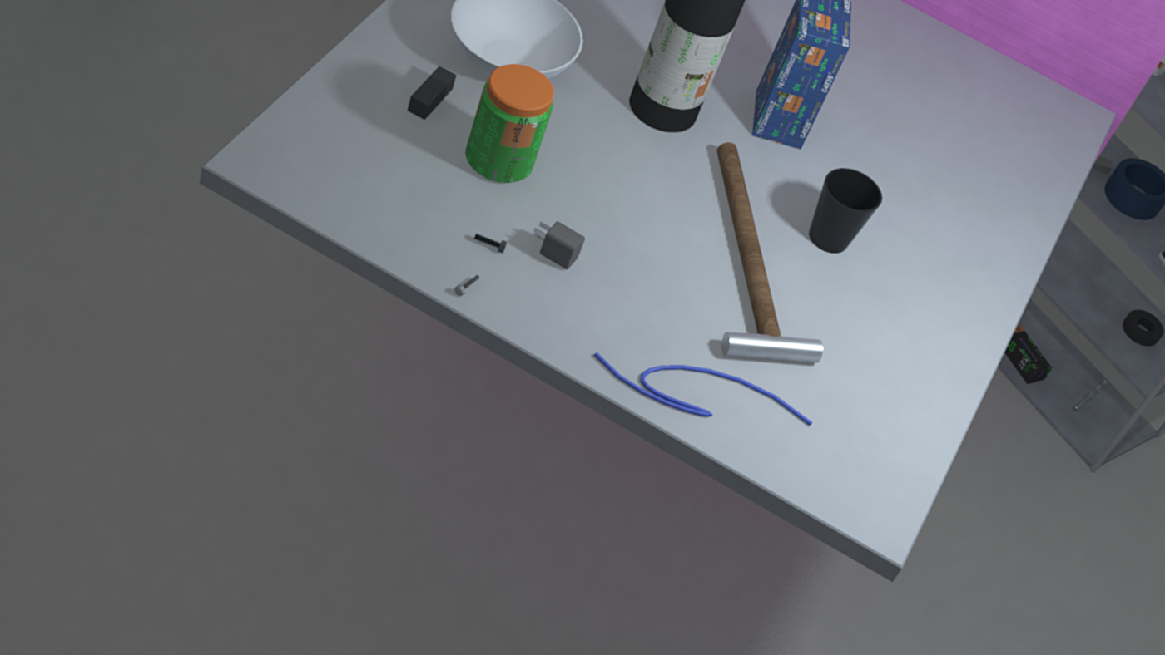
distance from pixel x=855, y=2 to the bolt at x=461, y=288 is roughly 86 centimeters
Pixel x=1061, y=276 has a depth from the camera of 328 centimeters.
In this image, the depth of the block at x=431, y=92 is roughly 212 centimeters.
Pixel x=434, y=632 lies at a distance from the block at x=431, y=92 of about 94 centimeters.
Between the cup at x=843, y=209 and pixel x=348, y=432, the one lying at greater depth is pixel x=348, y=432.
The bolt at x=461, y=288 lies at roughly 194 centimeters from the camera.
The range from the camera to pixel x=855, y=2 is 249 centimeters.
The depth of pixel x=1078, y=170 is 238 centimeters.
